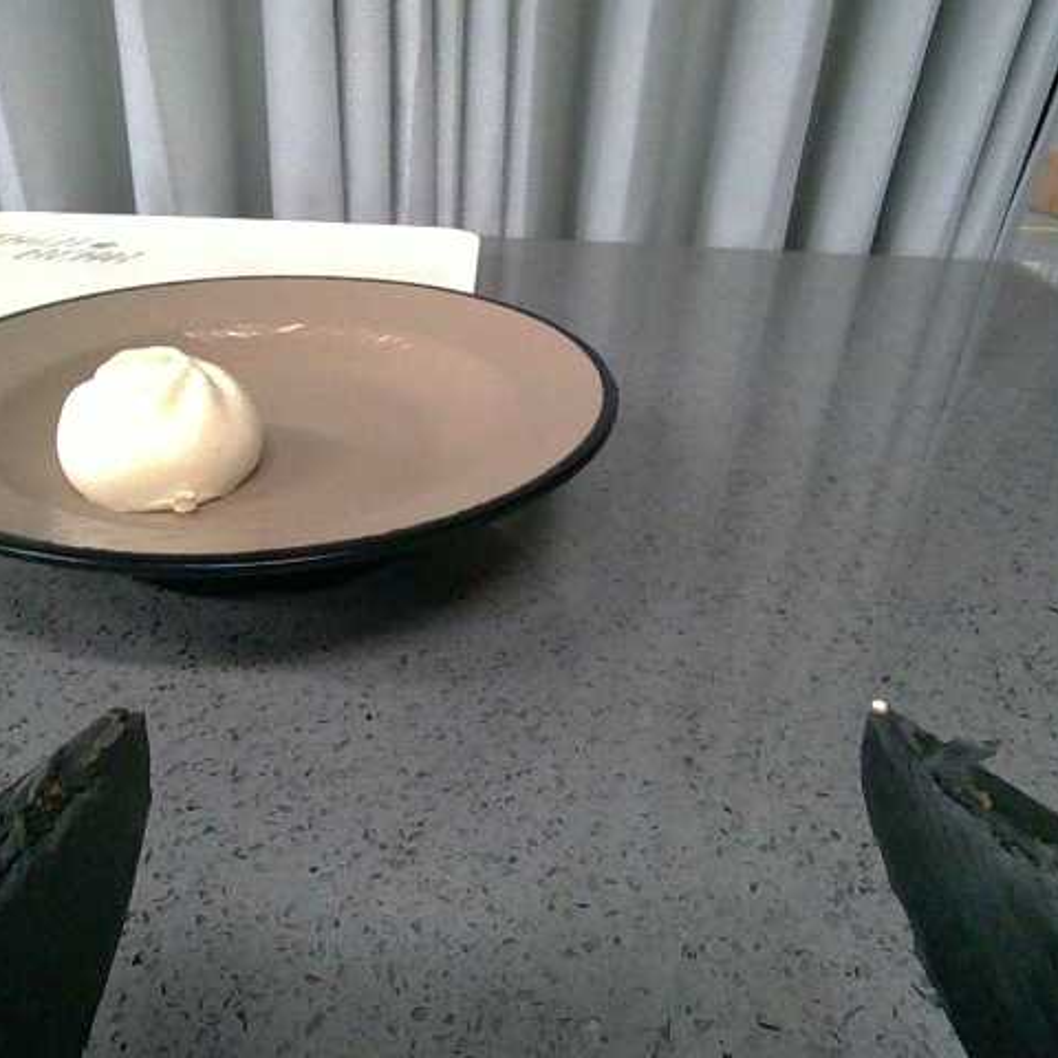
The bun is fixed in place; which horizontal direction should the plate at (415, 386) be shifted to reach it?
A) left
B) right
A) left
Can you confirm whether the bun is narrower than 20 millimetres?
A) Yes
B) No
B) No
